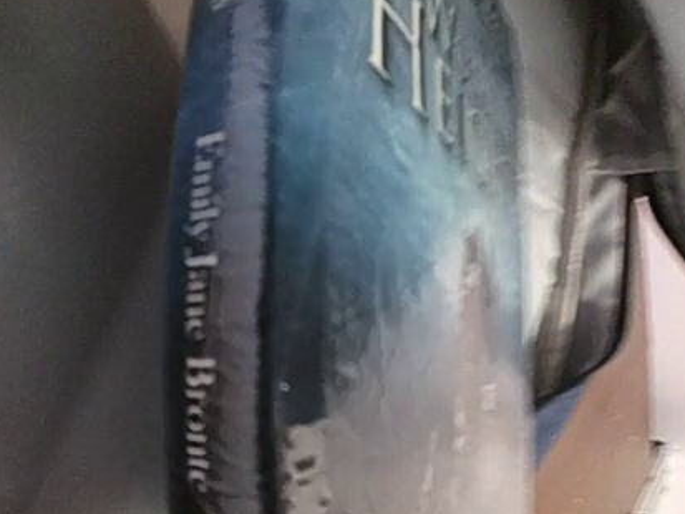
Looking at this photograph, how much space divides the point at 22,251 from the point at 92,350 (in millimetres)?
33

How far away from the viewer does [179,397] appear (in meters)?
0.06

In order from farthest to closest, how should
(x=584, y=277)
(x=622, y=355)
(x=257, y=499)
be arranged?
(x=622, y=355)
(x=584, y=277)
(x=257, y=499)

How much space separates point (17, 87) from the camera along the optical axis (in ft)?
0.41

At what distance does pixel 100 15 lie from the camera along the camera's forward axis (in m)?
0.14

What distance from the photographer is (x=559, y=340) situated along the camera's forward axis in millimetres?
241

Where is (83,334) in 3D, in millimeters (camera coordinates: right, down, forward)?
(-70, 19, 139)

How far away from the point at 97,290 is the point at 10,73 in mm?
63

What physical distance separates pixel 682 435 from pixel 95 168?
2.277 ft

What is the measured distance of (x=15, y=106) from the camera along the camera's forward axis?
0.13 m

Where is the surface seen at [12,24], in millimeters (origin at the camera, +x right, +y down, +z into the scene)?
(-87, -62, 122)

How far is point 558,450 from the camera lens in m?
0.34

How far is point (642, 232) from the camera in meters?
0.52

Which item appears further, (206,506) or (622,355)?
(622,355)

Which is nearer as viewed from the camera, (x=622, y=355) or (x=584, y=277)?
(x=584, y=277)

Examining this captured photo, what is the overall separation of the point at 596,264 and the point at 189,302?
24.8 cm

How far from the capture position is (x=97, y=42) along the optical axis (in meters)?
0.14

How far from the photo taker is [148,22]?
14.8 centimetres

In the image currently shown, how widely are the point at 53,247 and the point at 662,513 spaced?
791 mm

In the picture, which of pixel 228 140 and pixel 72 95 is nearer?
pixel 228 140

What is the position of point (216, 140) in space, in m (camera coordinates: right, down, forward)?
(-0.015, -0.014, 0.066)

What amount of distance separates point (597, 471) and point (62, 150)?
1.455 feet

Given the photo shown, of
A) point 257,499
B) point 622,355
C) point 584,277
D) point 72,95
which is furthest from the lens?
point 622,355
